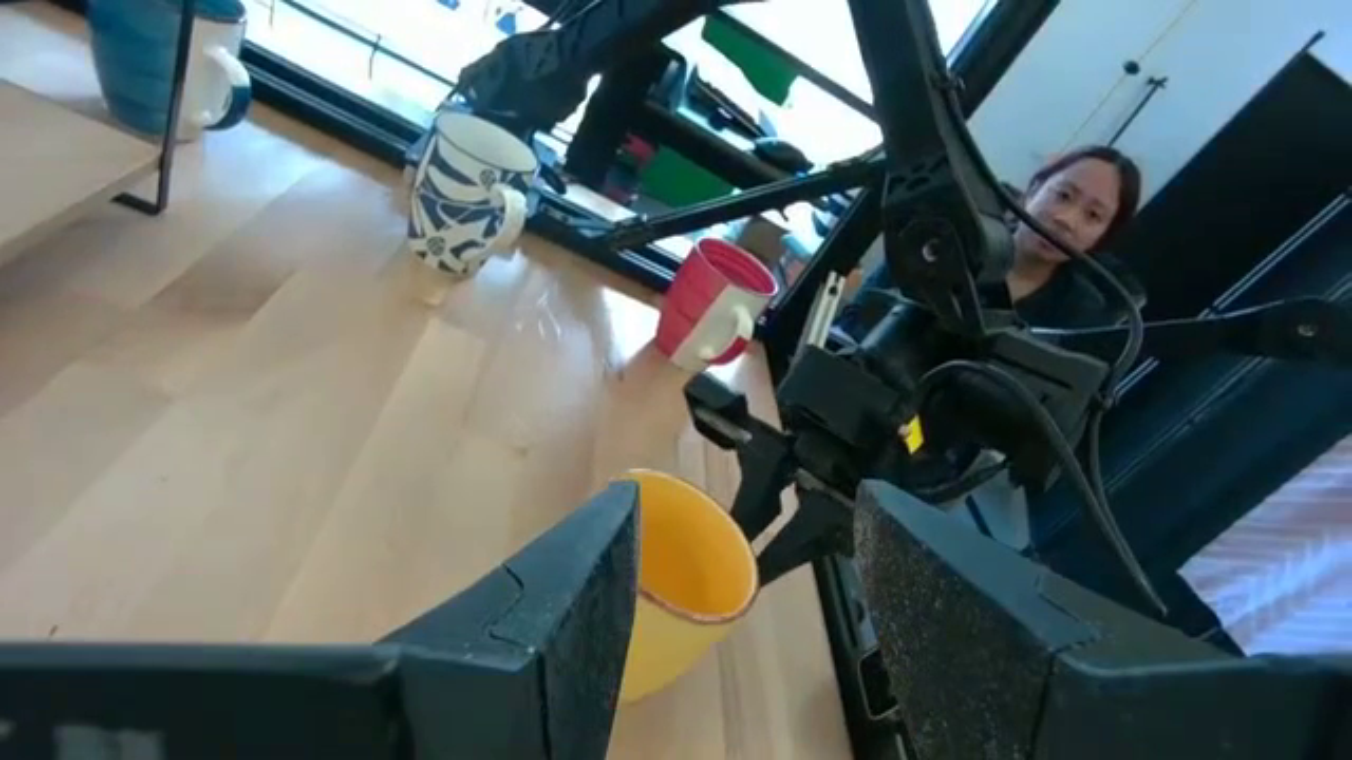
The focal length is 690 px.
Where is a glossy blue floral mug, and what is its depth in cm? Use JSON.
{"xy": [476, 167], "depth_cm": 50.7}
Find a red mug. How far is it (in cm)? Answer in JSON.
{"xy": [725, 286], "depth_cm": 58.2}
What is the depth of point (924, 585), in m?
0.08
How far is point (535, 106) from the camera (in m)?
0.62
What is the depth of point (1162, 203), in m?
2.40
